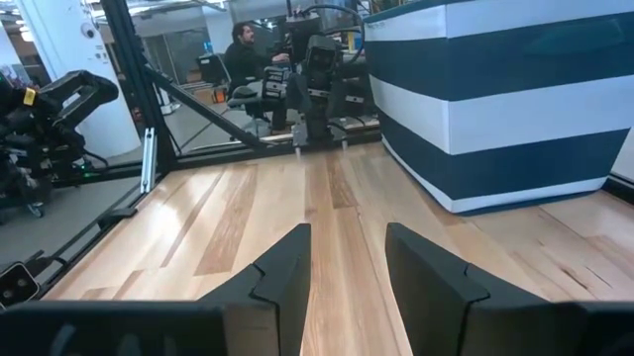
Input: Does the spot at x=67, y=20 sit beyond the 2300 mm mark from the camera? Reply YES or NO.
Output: YES
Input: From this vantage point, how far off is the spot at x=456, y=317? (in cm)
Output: 6.2 cm
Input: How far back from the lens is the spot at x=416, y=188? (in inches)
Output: 19.9 in
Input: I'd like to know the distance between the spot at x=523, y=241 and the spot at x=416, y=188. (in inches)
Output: 6.9 in
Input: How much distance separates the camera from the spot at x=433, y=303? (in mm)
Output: 71 mm
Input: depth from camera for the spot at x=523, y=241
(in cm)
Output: 35.7 cm
